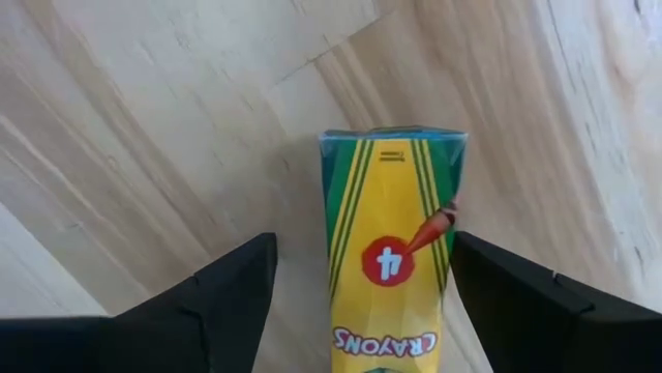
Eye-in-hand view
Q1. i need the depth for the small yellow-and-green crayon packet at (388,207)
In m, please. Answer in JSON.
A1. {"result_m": 0.082}

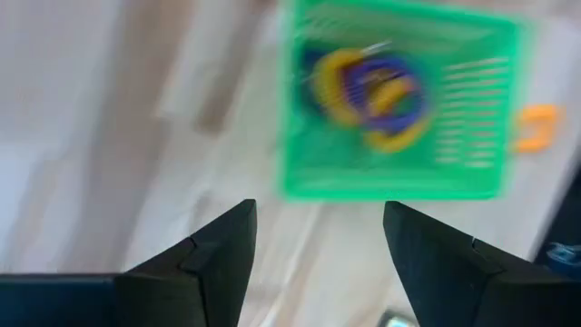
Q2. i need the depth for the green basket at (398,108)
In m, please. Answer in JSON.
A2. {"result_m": 0.195}

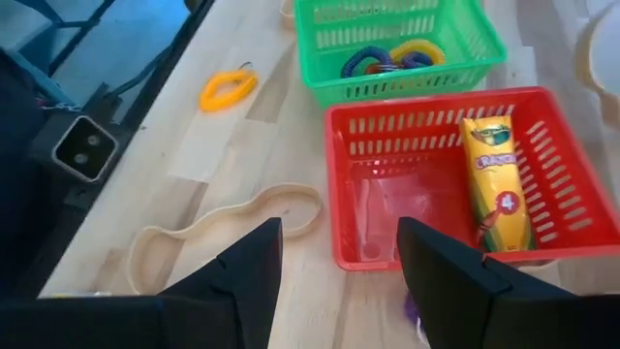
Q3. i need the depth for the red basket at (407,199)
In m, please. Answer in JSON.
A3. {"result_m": 0.239}

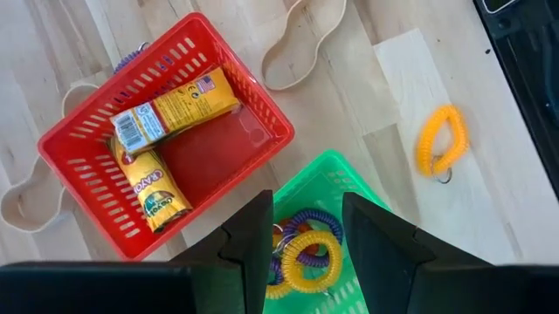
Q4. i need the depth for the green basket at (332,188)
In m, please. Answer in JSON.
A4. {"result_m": 0.245}

